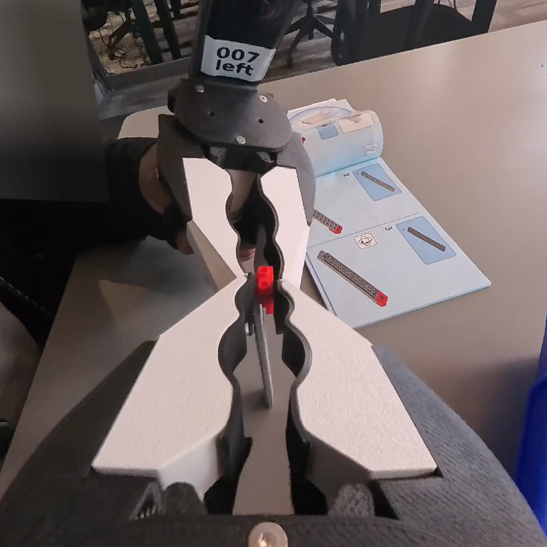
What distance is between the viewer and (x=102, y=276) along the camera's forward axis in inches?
13.62

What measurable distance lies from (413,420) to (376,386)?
0.01m

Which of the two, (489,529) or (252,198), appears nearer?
(489,529)

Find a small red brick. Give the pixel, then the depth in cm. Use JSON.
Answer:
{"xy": [264, 284], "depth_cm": 14.7}

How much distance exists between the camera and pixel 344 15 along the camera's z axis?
1.43 meters

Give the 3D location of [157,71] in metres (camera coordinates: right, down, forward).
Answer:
(-0.720, -1.208, 2.228)

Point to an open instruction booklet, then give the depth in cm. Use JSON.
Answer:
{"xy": [411, 269], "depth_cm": 29.2}

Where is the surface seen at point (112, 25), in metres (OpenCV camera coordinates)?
(-1.641, -2.442, 3.713)

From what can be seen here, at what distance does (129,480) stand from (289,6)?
208 millimetres

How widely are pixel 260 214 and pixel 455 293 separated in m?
0.17

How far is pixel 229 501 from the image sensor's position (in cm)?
19.4

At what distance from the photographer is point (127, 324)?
300 mm

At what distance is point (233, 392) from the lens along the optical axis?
0.08m

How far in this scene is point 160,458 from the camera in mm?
61

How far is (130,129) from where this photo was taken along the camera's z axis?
55.3 centimetres

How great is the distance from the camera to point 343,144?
1.252 ft

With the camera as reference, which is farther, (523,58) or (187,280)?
(523,58)

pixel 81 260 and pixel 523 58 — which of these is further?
pixel 523 58

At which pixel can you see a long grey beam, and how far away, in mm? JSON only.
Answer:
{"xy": [264, 352], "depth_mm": 185}
